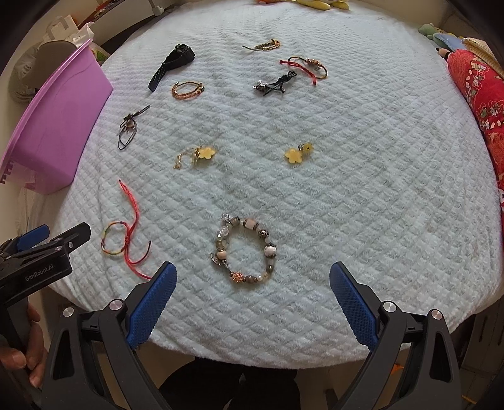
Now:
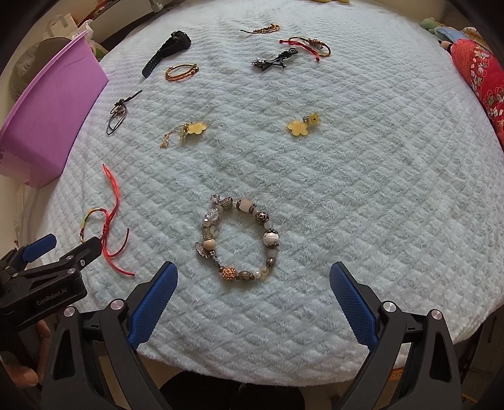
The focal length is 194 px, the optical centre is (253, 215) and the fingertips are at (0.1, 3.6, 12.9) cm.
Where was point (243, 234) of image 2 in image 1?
[248, 247]
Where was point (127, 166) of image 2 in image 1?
[144, 183]
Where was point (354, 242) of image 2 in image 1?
[335, 253]
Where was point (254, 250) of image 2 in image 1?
[257, 259]
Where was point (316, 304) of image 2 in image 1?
[305, 301]
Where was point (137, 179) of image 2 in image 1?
[154, 196]
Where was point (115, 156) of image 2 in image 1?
[130, 172]
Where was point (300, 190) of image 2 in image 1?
[293, 212]
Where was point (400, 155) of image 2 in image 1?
[382, 178]
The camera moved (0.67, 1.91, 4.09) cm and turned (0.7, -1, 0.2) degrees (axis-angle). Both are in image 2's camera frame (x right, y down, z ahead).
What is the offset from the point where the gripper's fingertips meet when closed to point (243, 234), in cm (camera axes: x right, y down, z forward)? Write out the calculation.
Match in image 1: (248, 247)
Lens distortion: small
Corrected for the turn = (248, 247) rotated by (-0.7, 1, -0.2) degrees = (251, 249)
Disparity in y = 249 − 234 = 15 px
Pixels from centre = 249 − 215 = 34 px
Depth = (focal length × move down − pixels from centre × move ahead) ÷ disparity = (194 × 1.91 − 34 × 4.09) ÷ 15 = (370.54 − 139.06) ÷ 15 = 231.48 ÷ 15 = 15.4 cm
Right of the camera = (x − centre x) × depth ÷ focal length = (243 − 253) × 15.4 ÷ 194 = -0.8 cm
Down from the camera = (y − centre y) × depth ÷ focal length = (234 − 215) × 15.4 ÷ 194 = 1.5 cm
From the fingertips = (right, down, depth) − fingertips = (-0.8, 1.5, 15.4) − (0.1, 3.6, 12.9) = (-0.9, -2.1, 2.5) cm
Would the fingertips close on that exact spot? no
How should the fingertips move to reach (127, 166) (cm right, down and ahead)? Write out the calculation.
Match in image 1: (144, 183)
Lens distortion: too large to triangulate
Depth ≈ 19.0 cm
Right of the camera ≈ -14.9 cm
Down from the camera ≈ -5.8 cm
From the fingertips = (right, down, depth) − fingertips = (-14.9, -5.8, 19.0) − (0.1, 3.6, 12.9) = (-15.0, -9.4, 6.1) cm
Would the fingertips close on that exact spot? no
